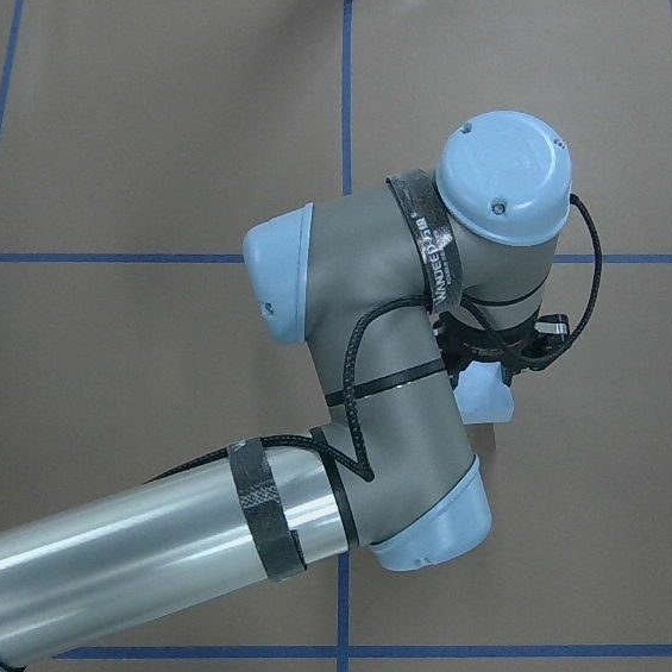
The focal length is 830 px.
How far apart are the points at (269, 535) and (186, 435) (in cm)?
39.1
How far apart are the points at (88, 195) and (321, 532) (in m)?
0.610
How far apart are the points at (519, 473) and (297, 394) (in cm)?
23.5
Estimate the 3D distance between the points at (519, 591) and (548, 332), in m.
0.263
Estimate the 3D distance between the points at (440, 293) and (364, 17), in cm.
65.2
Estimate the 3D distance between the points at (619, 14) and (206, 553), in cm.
87.4
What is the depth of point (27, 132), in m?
0.946
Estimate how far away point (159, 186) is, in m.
0.932
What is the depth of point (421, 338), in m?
0.482
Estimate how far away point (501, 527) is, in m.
0.796
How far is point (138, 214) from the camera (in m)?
0.915
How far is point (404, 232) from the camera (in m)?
0.472
